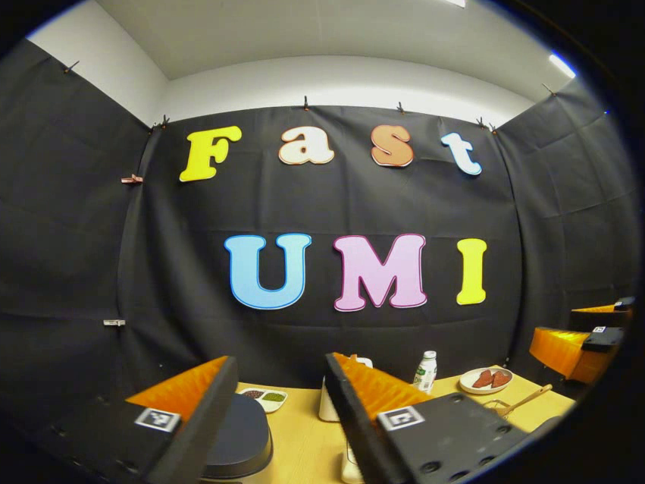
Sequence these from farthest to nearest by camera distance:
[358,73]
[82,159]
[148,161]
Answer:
[358,73]
[148,161]
[82,159]

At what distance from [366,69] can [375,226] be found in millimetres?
1182

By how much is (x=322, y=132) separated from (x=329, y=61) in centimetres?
80.7

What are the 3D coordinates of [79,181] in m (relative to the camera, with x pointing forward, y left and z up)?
(0.563, 0.935, 0.284)

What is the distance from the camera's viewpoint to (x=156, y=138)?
39.23 inches

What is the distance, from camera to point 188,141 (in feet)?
3.261

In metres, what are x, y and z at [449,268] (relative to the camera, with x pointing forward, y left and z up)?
(0.838, -0.491, -0.113)

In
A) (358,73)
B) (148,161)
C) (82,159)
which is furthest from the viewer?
(358,73)

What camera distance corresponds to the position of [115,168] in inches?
30.46

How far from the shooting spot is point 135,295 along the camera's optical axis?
80.9 centimetres

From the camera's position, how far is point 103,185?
0.704m

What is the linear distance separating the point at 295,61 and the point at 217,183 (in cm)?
117.9

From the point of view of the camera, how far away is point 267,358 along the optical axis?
0.796m

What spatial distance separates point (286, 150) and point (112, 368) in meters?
1.346

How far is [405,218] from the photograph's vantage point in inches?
35.70

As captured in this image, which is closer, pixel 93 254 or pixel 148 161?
pixel 93 254

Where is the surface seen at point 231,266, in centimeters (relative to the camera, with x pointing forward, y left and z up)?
(86.8, 34.2, -10.8)

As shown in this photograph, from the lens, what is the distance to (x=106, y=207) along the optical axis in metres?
0.730

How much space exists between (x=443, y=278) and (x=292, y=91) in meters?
1.307

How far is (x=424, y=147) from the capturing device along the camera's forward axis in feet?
3.150

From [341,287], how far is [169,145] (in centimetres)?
115.6

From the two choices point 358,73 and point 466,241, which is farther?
point 358,73
